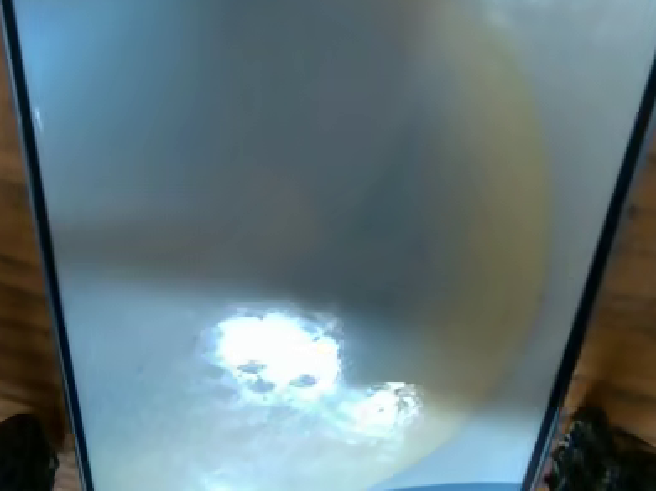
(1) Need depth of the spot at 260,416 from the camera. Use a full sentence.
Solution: The estimated depth of the spot at 260,416 from the camera is 3.6in.
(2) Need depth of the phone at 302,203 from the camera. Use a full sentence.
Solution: The estimated depth of the phone at 302,203 from the camera is 3.0in.
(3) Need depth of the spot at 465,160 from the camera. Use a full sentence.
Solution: The estimated depth of the spot at 465,160 from the camera is 2.9in.
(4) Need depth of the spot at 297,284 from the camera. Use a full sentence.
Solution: The estimated depth of the spot at 297,284 from the camera is 3.2in.
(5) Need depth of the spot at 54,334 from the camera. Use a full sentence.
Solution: The estimated depth of the spot at 54,334 from the camera is 3.4in.
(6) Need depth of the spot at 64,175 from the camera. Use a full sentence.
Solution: The estimated depth of the spot at 64,175 from the camera is 3.0in.
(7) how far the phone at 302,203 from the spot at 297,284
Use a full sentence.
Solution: The straight-line distance between the phone at 302,203 and the spot at 297,284 is 0.5in.
